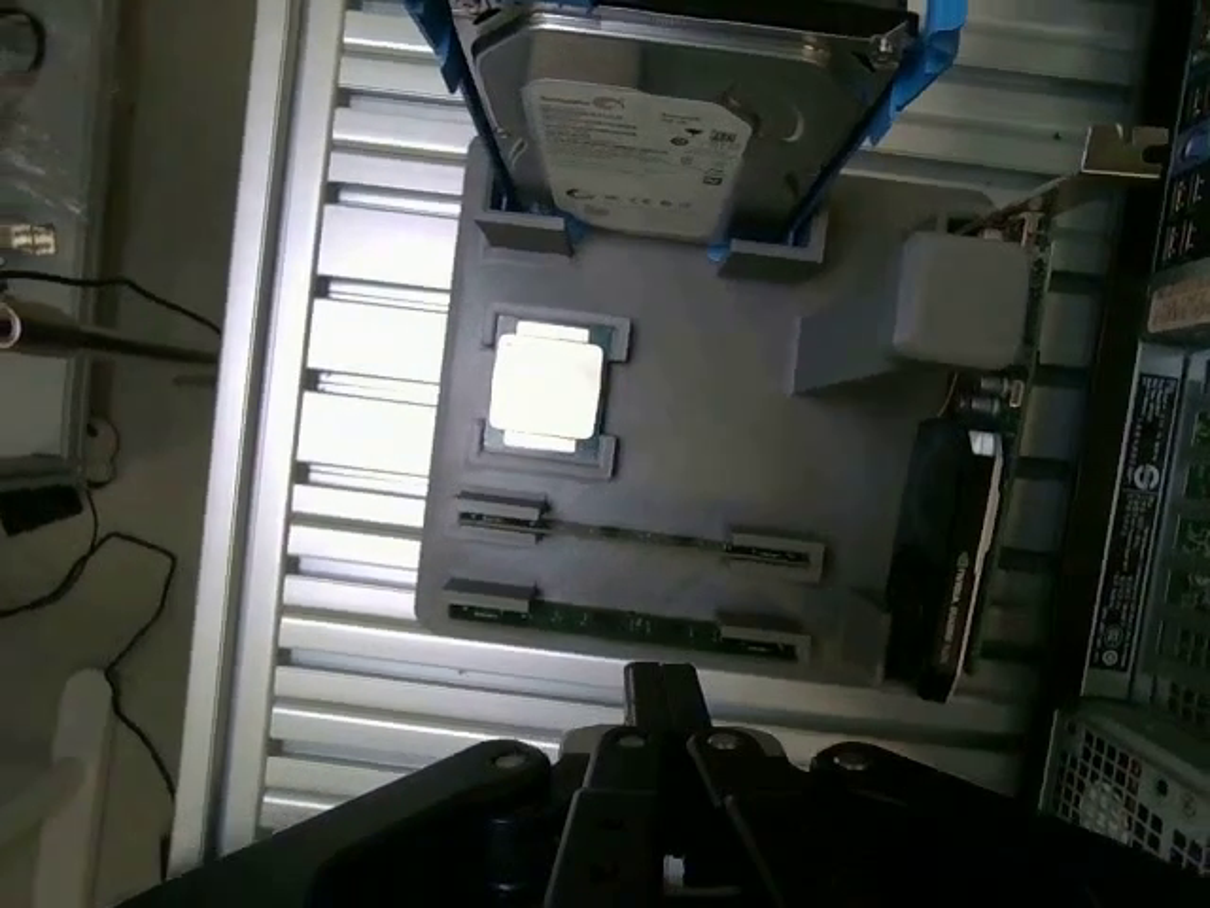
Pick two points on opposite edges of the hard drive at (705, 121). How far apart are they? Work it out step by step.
True span: about 10.1 cm
Edge pixels: (490, 121), (870, 121)
Apparent span = 870 - 490 = 380 px
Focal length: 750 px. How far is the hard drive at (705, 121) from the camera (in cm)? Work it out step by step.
Distance from the camera = focal length * true span / apparent span = 750 * 10.1 / 380 = 19.9 cm
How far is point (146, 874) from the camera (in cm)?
119.9
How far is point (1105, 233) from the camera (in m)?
0.302
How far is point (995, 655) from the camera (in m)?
0.311
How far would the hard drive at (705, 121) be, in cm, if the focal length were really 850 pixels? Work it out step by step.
Distance from the camera = focal length * true span / apparent span = 850 * 10.1 / 380 = 22.6 cm
